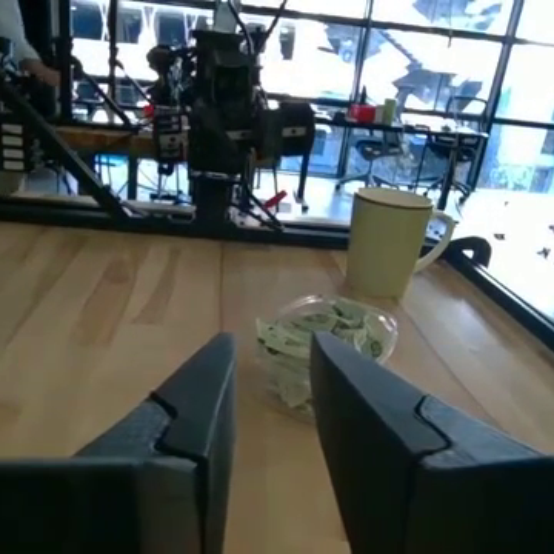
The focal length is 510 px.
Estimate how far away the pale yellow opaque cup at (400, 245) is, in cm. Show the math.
Actual size ≈ 12.6 cm
Opposite edges: (395, 295), (406, 193)
Size in pixels = sqrt((406 - 395)^2 + (295 - 193)^2) = 103 px
Distance = focal length * actual size / size in pixels = 510 * 12.6 / 103 = 62.4 cm
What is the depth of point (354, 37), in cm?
442.8
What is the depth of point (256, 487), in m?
0.310
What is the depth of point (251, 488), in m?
0.309
